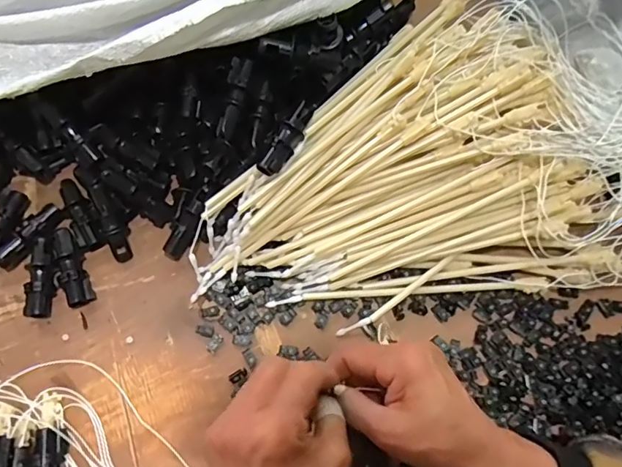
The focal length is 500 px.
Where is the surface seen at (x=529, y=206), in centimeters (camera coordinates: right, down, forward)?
(17.5, -2.2, 41.9)

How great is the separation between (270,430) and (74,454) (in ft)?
0.653

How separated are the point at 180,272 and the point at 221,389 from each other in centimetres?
10.5

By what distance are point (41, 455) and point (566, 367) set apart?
1.336 ft

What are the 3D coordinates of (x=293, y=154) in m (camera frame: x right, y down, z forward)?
(-0.015, -0.064, 0.403)

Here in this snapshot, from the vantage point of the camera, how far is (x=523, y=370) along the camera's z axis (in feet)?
1.358

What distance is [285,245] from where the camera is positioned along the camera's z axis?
1.382ft

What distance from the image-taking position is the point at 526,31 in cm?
44.4

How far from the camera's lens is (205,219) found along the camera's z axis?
40.4 centimetres

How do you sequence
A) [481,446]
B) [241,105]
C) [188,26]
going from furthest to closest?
[241,105] → [188,26] → [481,446]

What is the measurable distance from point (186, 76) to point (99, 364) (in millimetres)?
253

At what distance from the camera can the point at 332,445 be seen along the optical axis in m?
0.285

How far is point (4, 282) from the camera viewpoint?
1.347ft

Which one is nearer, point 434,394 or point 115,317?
point 434,394

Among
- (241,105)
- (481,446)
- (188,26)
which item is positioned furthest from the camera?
(241,105)

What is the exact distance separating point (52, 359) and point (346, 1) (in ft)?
1.231

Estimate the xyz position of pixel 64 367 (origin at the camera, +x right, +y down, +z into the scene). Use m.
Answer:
(-0.199, 0.109, 0.389)

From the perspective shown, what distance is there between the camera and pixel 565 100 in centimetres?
41.9

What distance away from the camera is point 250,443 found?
259 millimetres

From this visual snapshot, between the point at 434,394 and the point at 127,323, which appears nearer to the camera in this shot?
the point at 434,394

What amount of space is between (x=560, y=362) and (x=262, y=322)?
24.0 centimetres

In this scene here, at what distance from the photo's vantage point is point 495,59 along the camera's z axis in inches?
16.75

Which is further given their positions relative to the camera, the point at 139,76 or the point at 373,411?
the point at 139,76
